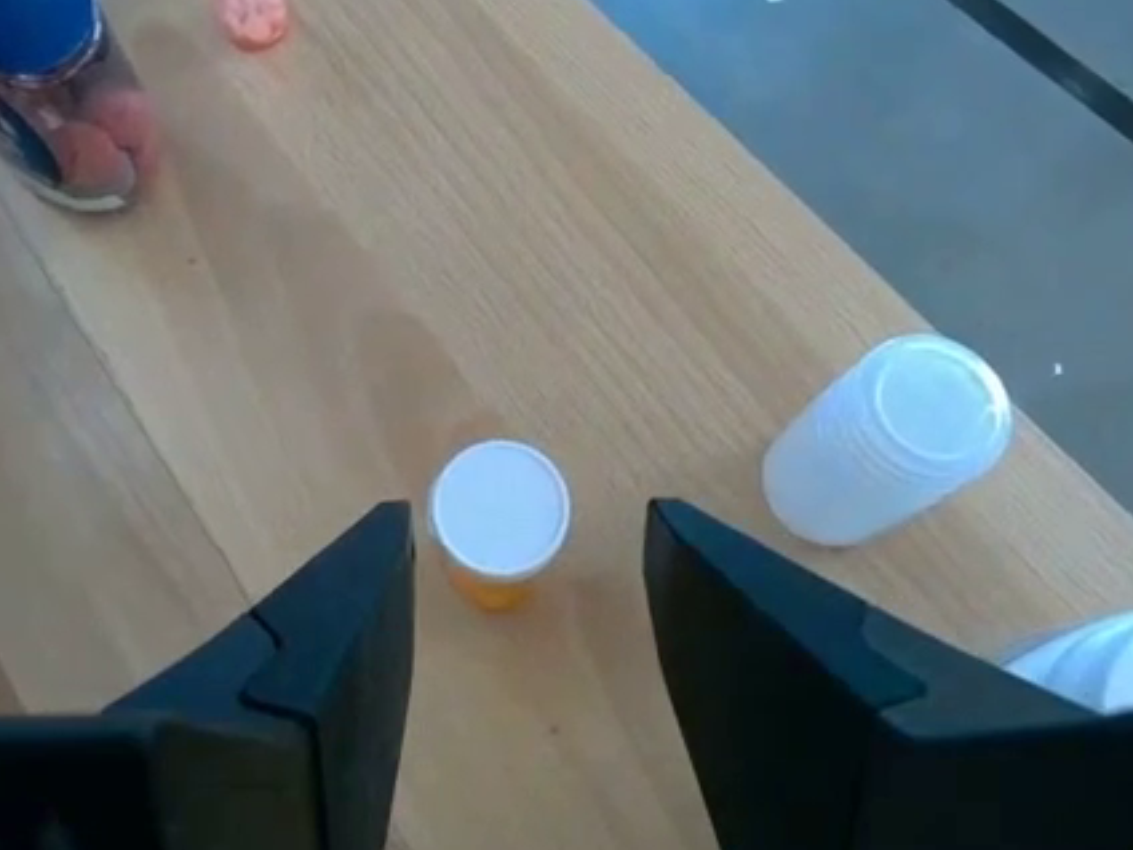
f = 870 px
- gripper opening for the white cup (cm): 3
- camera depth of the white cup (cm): 17
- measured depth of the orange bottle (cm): 16
